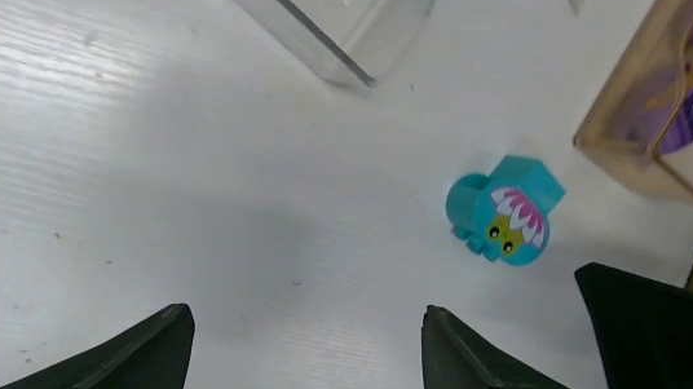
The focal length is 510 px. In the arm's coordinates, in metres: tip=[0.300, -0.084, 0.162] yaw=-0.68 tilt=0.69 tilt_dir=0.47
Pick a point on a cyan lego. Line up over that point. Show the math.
Cyan lego: pixel (498, 211)
Where the gripper would land: (221, 226)
Error right in the image ≈ 0.159 m
Error up in the image ≈ 0.007 m
Image right, in the arm's axes = (cos(yaw), sin(yaw)) = (cos(-0.68), sin(-0.68)) = (0.778, -0.629)
Image up, in the arm's axes = (-sin(yaw), cos(yaw)) = (0.629, 0.778)
Move = error right · image right + error up · image up = 0.159 · (0.778, -0.629) + 0.007 · (0.629, 0.778) = (0.128, -0.095) m
Target = tip + move = (0.300, -0.084) + (0.128, -0.095) = (0.428, -0.179) m
Length of the move = √(0.128² + (-0.095)²) = 0.159 m
Lined up to begin with (within 0.02 m)? 0.159 ≥ 0.02, so no
